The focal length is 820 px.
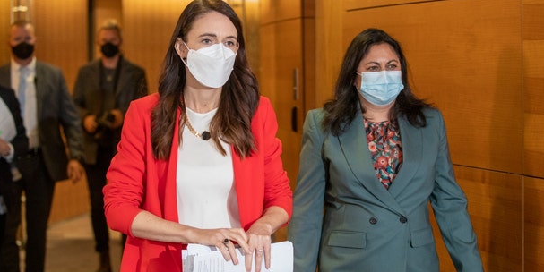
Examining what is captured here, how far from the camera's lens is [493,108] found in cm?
402

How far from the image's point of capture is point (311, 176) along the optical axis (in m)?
3.39

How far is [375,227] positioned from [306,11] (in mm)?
3320

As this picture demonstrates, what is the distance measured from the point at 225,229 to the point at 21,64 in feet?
10.4

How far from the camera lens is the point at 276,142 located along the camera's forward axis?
2680mm

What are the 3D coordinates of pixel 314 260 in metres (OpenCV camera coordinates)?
(0.17, 0.51, 3.36)

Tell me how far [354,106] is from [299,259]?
0.69 m

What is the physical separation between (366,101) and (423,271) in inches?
29.3

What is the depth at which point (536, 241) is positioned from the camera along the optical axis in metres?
3.83

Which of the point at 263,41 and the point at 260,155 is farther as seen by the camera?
the point at 263,41

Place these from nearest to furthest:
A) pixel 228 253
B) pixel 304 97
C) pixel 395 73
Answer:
pixel 228 253 → pixel 395 73 → pixel 304 97

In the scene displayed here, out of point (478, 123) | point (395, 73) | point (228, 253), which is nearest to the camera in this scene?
point (228, 253)

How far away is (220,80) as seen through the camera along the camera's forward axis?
2630 mm

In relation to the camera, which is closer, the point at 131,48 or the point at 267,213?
the point at 267,213

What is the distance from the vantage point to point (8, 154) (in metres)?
4.87

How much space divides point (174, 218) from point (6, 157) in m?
2.68

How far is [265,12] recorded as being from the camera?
23.0 feet

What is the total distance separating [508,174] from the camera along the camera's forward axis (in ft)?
13.0

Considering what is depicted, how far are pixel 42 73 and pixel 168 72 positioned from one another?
2.77 m

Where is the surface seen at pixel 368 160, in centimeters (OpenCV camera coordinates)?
(39, 10, 326)

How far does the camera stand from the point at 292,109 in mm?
6576

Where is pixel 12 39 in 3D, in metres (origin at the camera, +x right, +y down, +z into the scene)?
(-1.60, -0.59, 5.03)
